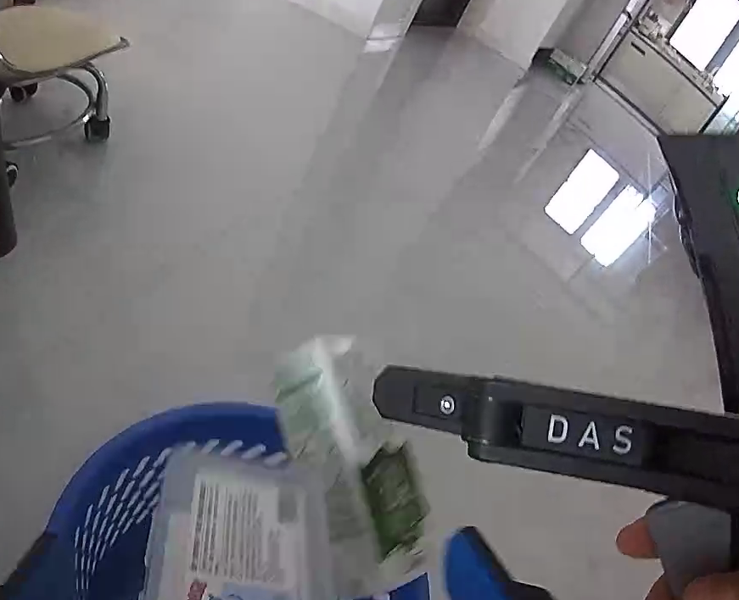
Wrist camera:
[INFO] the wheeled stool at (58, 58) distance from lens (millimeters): 602
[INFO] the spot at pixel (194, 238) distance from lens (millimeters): 759
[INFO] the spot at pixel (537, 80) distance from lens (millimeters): 2902
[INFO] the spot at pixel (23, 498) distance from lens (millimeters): 411
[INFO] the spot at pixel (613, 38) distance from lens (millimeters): 3449
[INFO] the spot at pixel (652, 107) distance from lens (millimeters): 4417
